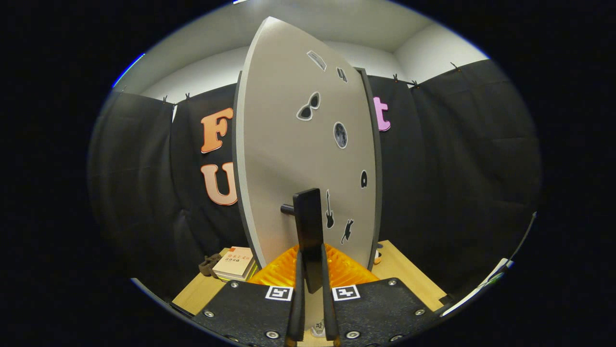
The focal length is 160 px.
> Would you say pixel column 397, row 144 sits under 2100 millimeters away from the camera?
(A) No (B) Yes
(B) Yes
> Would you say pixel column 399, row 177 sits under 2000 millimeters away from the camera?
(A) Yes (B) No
(A) Yes
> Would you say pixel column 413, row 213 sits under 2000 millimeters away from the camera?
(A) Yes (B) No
(A) Yes
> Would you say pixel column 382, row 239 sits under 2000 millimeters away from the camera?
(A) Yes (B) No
(A) Yes
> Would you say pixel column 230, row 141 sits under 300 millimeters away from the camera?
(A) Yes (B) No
(B) No
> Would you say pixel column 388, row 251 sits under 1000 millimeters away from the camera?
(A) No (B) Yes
(B) Yes
